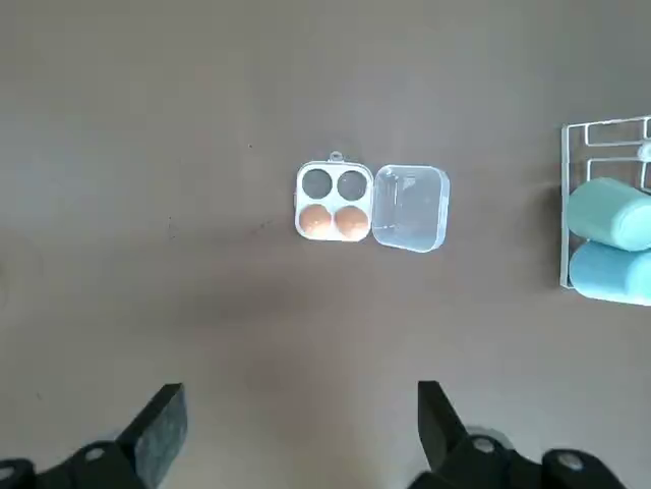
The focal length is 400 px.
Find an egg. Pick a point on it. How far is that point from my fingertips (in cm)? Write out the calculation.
Where the fingertips would meet: at (305, 384), depth ≈ 15.6 cm
Egg: at (351, 219), depth ≈ 51.0 cm
Ahead = object depth − fingertip depth = 51.0 − 15.6 = 35.4 cm
Right of the fingertips ≈ 4.0 cm
Down from the fingertips ≈ -8.9 cm
Straight-line distance = √(ahead² + right² + down²) = √(35.4² + 4.0² + (-8.9)²) = 36.7 cm
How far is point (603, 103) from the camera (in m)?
0.522
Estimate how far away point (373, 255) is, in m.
0.555
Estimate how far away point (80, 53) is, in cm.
52.0
